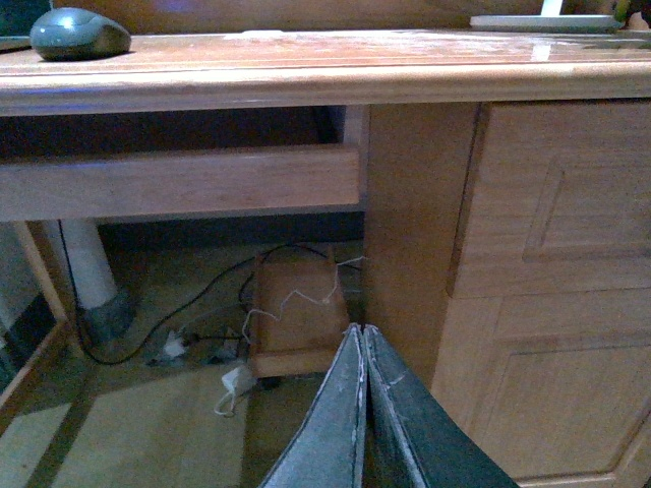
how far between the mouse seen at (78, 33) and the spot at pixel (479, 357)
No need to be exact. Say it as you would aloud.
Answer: fifty-two centimetres
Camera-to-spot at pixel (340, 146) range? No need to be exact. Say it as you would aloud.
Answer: thirty-four centimetres
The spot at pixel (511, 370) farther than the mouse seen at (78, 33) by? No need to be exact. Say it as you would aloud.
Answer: fourteen centimetres
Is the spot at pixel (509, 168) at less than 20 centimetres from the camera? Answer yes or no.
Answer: no
